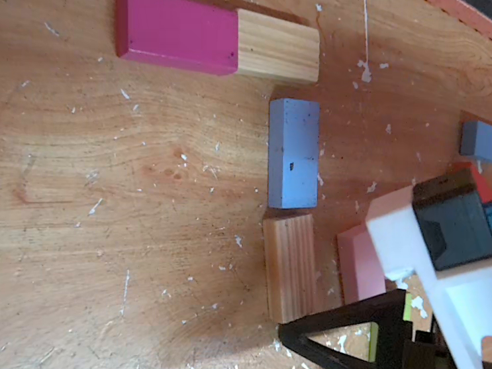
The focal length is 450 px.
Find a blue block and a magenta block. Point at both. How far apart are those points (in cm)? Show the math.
Blue block: at (294, 115), depth ~ 26.1 cm
Magenta block: at (175, 32), depth ~ 21.2 cm
Offset across the image ~ 6.7 cm
Depth offset = 26.1 - 21.2 = 4.9 cm
Total distance = sqrt(offset across the image**2 + depth offset**2) = sqrt(6.7**2 + 4.9**2) = 8.3 cm
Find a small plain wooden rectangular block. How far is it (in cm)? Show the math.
Pixel: (290, 231)
Opposite edges: (287, 216), (294, 319)
Size in pixels = sqrt((294 - 287)**2 + (319 - 216)**2) = 103 px
True size ~ 6.0 cm
Distance = focal length * true size / size in pixels = 450 * 6.0 / 103 = 26.2 cm
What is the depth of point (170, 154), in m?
0.230
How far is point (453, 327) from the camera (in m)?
0.193
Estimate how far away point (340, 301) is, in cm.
31.7
